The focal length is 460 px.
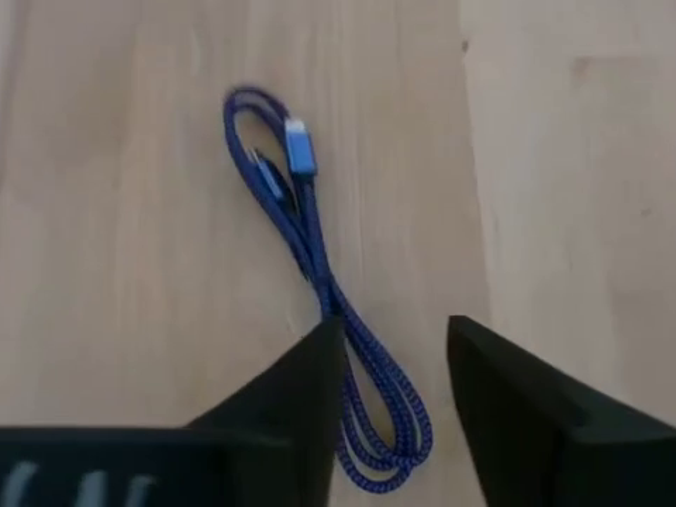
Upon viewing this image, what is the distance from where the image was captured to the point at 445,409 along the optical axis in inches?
5.89

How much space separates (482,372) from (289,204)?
0.328 feet

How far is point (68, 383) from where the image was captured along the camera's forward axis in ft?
0.508

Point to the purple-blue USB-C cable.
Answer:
[323, 278]

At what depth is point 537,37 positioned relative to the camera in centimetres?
18.5

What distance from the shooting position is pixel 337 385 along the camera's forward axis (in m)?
0.089

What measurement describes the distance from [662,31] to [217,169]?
19.2 cm

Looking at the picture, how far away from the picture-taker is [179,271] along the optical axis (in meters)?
0.163

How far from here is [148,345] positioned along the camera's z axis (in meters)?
0.157

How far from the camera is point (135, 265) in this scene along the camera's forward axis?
6.47 inches

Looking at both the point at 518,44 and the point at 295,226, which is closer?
the point at 295,226

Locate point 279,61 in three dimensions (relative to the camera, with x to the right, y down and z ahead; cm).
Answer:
(-2.4, -7.8, 18.4)

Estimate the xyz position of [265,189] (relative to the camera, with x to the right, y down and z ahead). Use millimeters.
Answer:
(-26, -23, 163)

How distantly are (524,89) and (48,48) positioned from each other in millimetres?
194

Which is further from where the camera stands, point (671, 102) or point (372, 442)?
point (671, 102)

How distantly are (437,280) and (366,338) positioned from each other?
3.3 cm

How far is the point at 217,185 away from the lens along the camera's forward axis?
171mm
